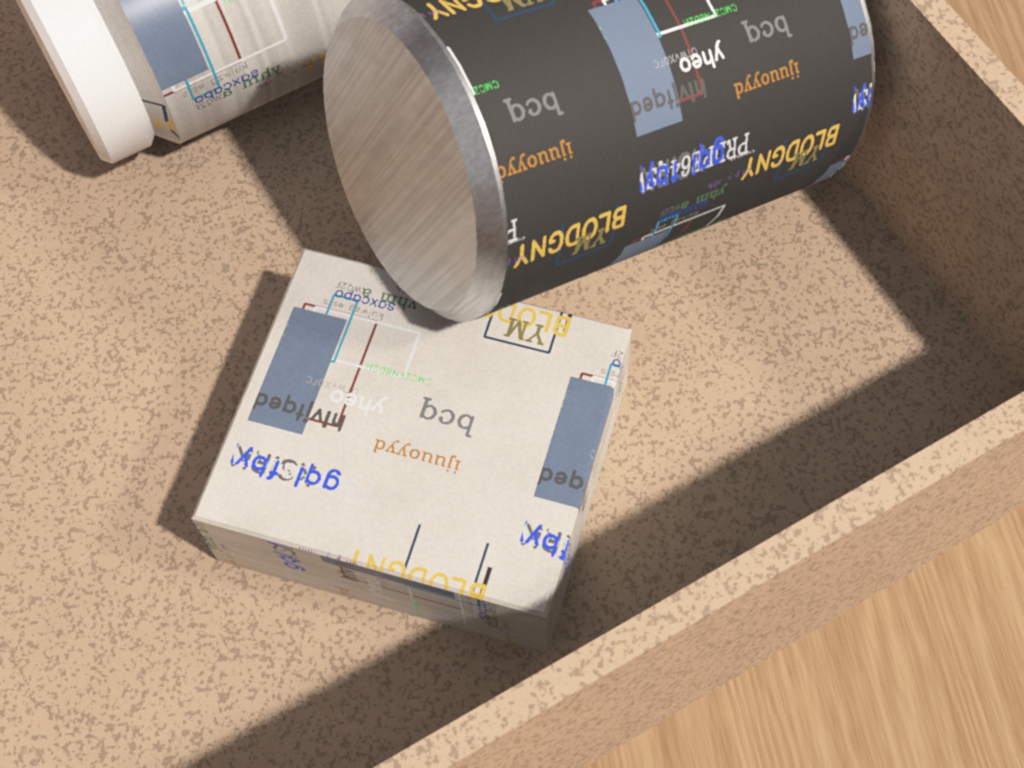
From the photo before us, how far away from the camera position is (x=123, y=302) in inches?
15.01

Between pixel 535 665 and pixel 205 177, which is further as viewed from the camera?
pixel 205 177

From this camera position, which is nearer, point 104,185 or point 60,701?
point 60,701

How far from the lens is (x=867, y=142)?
37.4 centimetres

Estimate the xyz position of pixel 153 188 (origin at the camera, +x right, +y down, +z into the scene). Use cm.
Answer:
(-9.7, -5.3, 39.7)

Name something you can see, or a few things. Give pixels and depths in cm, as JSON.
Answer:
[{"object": "can", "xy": [579, 129], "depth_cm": 29.6}]

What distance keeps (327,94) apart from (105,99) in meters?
0.061

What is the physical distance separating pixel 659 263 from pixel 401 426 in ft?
0.299

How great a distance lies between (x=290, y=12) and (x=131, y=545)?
0.136 metres

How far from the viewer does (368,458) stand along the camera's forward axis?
328 mm

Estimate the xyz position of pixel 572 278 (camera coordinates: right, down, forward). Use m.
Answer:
(0.013, -0.024, 0.326)

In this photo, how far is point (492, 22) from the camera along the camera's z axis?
0.966 ft

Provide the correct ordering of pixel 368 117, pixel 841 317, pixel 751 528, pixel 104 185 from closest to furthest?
1. pixel 368 117
2. pixel 751 528
3. pixel 841 317
4. pixel 104 185

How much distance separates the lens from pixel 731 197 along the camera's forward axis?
33.2 centimetres

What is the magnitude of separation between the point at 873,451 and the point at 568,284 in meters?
0.088

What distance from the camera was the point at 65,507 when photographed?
0.357 metres

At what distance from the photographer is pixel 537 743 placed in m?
0.280

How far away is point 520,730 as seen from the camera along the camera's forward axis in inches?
10.33
